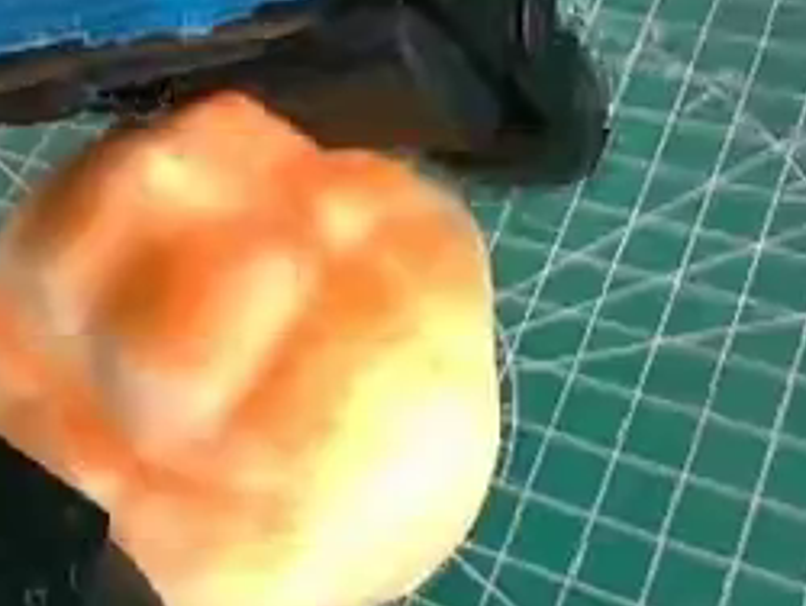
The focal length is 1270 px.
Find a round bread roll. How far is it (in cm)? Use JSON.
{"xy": [227, 320], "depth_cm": 14.9}
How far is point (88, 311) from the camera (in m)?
0.155
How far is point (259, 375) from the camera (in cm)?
14.8
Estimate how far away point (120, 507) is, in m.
0.149
